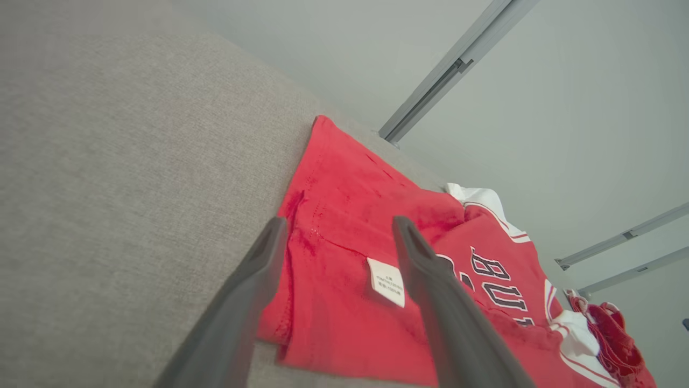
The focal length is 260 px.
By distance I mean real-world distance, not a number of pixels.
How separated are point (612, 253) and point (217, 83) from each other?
1370 millimetres

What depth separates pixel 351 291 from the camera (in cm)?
16.1

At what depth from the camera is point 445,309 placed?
65 millimetres

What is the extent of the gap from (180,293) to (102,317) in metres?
0.029

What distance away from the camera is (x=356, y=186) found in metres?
0.237

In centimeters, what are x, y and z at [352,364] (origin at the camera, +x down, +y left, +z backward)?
(9.5, -0.6, -14.0)

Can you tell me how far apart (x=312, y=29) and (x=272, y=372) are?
558mm

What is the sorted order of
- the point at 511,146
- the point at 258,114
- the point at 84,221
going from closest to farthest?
the point at 84,221
the point at 258,114
the point at 511,146

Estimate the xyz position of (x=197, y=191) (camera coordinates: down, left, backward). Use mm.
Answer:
(3, 86, -157)

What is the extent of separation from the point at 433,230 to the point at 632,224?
112.3cm

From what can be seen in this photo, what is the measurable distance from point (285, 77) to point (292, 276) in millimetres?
267

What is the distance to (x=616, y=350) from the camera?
1.210 feet

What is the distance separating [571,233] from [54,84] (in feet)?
4.242

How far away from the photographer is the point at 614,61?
1.788 feet

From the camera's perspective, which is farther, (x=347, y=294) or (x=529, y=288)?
(x=529, y=288)

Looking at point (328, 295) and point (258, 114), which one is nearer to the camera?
point (328, 295)

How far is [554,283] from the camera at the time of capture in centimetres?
43.8

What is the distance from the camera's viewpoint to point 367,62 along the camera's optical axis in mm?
562

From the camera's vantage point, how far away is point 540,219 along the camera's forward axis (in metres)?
0.896

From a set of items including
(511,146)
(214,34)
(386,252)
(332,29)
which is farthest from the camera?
(511,146)

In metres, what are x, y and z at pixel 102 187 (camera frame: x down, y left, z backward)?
(0.000, 0.120, -0.129)

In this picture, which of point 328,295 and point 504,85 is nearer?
point 328,295

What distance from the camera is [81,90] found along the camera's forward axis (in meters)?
0.155
